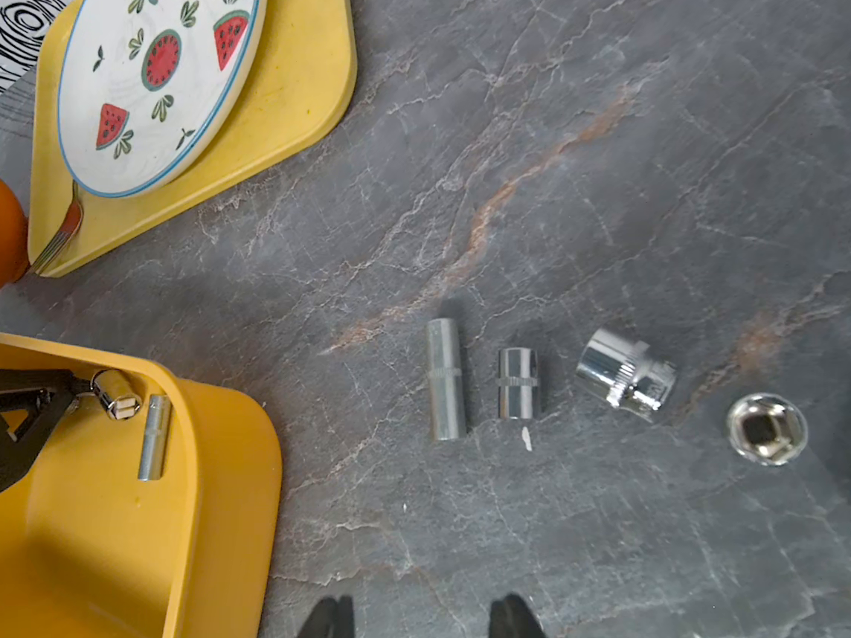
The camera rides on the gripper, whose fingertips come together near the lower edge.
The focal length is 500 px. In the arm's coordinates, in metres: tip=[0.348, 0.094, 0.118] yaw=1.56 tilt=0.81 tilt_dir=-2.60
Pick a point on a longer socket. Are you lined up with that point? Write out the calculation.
Longer socket: pixel (155, 437)
Spot straight below the gripper: (560, 536)
Error right in the image ≈ -0.225 m
Error up in the image ≈ 0.035 m
Image right, in the arm's axes = (cos(yaw), sin(yaw)) = (cos(1.56), sin(1.56)) = (0.011, 1.000)
Image up, in the arm's axes = (-sin(yaw), cos(yaw)) = (-1.000, 0.011)
Move = error right × image right + error up × image up = -0.225 × (0.011, 1.000) + 0.035 × (-1.000, 0.011) = (-0.037, -0.225) m
New position = tip + move = (0.348, 0.094) + (-0.037, -0.225) = (0.311, -0.131) m
Length of the move = √((-0.037)² + (-0.225)²) = 0.228 m
Lined up (within 0.02 m)? 0.228 ≥ 0.02, so no
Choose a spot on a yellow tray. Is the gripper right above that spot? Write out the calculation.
Yellow tray: pixel (290, 86)
Spot straight below the gripper: (560, 536)
Error right in the image ≈ -0.140 m
Error up in the image ≈ 0.219 m
Image right, in the arm's axes = (cos(yaw), sin(yaw)) = (cos(1.56), sin(1.56)) = (0.011, 1.000)
Image up, in the arm's axes = (-sin(yaw), cos(yaw)) = (-1.000, 0.011)
Move = error right × image right + error up × image up = -0.140 × (0.011, 1.000) + 0.219 × (-1.000, 0.011) = (-0.221, -0.138) m
New position = tip + move = (0.348, 0.094) + (-0.221, -0.138) = (0.127, -0.044) m
Length of the move = √((-0.221)² + (-0.138)²) = 0.261 m
Lined up (within 0.02 m)? 0.261 ≥ 0.02, so no
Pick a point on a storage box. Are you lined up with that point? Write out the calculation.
Storage box: pixel (89, 588)
Spot straight below the gripper: (560, 536)
Error right in the image ≈ -0.287 m
Error up in the image ≈ -0.051 m
Image right, in the arm's axes = (cos(yaw), sin(yaw)) = (cos(1.56), sin(1.56)) = (0.011, 1.000)
Image up, in the arm's axes = (-sin(yaw), cos(yaw)) = (-1.000, 0.011)
Move = error right × image right + error up × image up = -0.287 × (0.011, 1.000) + (-0.051) × (-1.000, 0.011) = (0.048, -0.288) m
New position = tip + move = (0.348, 0.094) + (0.048, -0.288) = (0.396, -0.194) m
Length of the move = √(0.048² + (-0.288)²) = 0.292 m
Lined up (within 0.02 m)? 0.292 ≥ 0.02, so no
